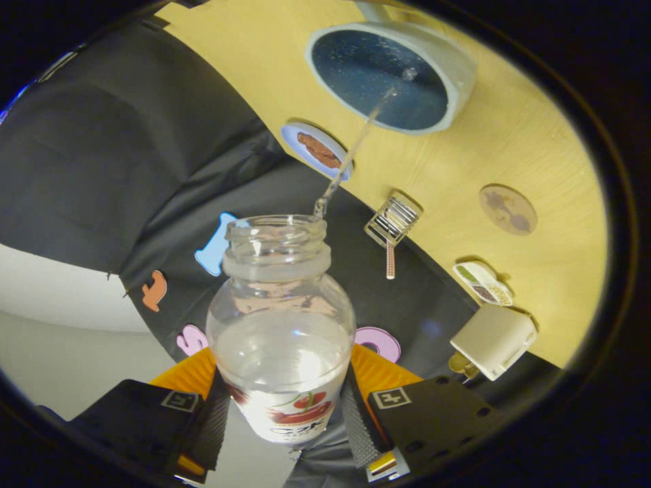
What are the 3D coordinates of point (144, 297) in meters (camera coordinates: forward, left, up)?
(0.981, 1.080, -0.373)

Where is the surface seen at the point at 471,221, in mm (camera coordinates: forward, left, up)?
(304, -241, 44)

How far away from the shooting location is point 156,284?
3.163 feet

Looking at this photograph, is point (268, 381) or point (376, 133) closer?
point (268, 381)

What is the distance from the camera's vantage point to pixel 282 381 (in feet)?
0.233

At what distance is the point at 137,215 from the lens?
34.80 inches

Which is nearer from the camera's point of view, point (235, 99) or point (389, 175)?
point (389, 175)

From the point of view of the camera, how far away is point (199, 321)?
868mm

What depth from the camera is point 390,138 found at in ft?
0.909

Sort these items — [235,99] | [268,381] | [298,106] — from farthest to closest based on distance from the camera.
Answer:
[235,99] → [298,106] → [268,381]

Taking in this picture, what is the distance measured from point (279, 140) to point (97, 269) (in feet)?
4.952

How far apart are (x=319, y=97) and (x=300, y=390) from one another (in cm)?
38.4

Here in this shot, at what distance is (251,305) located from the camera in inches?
3.06

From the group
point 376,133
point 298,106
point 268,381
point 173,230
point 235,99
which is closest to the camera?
point 268,381

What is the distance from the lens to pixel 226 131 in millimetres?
865

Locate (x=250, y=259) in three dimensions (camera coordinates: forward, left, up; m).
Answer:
(0.077, 0.027, -0.007)

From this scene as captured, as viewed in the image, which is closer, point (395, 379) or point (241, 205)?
point (395, 379)

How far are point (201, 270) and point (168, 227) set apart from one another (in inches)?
14.53

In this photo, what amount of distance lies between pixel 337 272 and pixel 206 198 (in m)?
0.725

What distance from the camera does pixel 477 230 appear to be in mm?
308

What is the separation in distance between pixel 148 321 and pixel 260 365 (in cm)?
145.3

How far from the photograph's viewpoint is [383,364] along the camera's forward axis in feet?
0.322

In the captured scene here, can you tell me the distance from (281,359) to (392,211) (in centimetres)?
41.2
